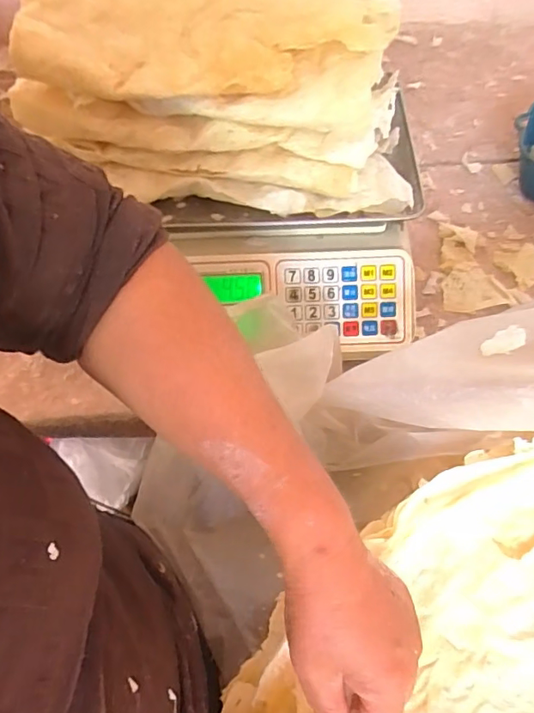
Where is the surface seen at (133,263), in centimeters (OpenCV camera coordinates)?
(-6.3, -4.3, 26.0)

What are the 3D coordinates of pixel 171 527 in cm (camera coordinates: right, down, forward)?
(-8.3, 15.2, 44.0)

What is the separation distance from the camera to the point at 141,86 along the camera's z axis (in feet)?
1.41

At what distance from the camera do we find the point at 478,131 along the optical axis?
69.1cm

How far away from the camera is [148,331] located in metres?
0.26

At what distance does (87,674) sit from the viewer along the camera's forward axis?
208mm

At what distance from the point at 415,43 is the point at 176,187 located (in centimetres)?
54.9

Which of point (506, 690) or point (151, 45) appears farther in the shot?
point (151, 45)

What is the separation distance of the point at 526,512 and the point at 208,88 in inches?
16.03

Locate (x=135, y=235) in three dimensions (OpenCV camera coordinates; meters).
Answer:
(-0.063, -0.057, 0.262)

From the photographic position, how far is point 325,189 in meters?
0.48

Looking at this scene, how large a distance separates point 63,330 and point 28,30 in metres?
0.28

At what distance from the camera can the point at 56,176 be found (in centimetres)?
23.6

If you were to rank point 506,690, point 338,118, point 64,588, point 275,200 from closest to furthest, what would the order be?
point 64,588
point 506,690
point 338,118
point 275,200

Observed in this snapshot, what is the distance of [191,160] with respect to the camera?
47.1 cm

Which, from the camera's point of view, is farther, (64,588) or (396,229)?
(396,229)

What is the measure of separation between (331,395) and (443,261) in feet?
0.90

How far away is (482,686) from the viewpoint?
32.1 centimetres

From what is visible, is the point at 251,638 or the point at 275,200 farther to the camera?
the point at 275,200

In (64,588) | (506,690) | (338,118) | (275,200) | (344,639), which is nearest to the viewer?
(64,588)

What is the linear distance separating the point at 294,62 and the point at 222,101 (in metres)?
0.06

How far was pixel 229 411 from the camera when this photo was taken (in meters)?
0.26

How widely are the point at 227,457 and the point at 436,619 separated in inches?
8.58
